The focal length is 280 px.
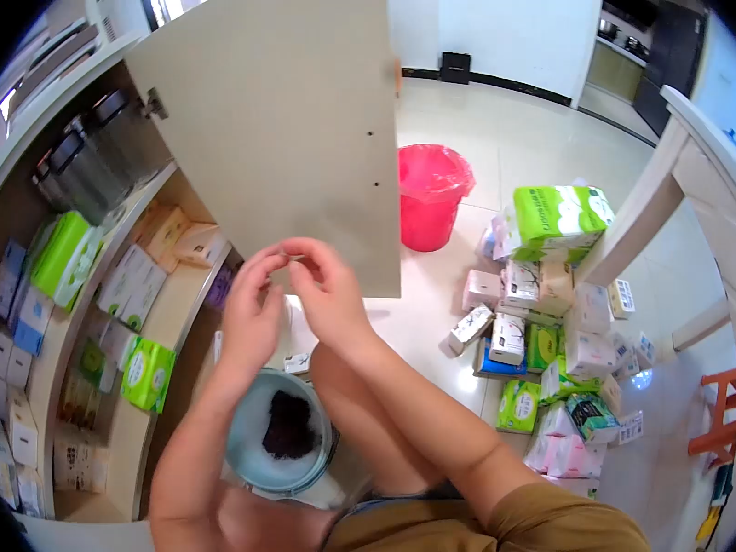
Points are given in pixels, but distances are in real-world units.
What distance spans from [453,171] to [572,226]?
1.251 feet

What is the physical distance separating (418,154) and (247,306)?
730 millimetres

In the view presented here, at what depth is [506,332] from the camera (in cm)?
65.0

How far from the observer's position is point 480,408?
2.157ft

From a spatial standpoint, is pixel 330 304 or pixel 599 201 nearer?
pixel 330 304

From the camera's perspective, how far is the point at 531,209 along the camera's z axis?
524mm

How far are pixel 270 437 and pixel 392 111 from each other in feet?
2.26

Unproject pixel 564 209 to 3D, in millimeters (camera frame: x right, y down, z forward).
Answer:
(431, -152, 505)

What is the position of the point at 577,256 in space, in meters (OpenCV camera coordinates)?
(0.525, -0.054, 0.571)

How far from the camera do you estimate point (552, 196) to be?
51.7 centimetres

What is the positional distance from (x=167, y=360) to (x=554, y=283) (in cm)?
88.0

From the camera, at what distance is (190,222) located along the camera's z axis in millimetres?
569

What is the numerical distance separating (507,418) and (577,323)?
28.8 centimetres

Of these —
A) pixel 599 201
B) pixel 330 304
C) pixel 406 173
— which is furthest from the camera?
pixel 406 173

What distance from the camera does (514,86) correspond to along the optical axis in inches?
63.26

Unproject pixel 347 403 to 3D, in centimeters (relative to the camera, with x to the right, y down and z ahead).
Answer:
(-2.7, 15.4, 32.0)

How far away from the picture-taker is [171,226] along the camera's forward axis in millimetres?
529

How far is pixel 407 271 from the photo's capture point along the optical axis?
3.085ft

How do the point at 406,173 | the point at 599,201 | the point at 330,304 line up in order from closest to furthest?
the point at 330,304, the point at 599,201, the point at 406,173

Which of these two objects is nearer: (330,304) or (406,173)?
(330,304)

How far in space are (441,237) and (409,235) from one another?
100mm

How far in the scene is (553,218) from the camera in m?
0.50
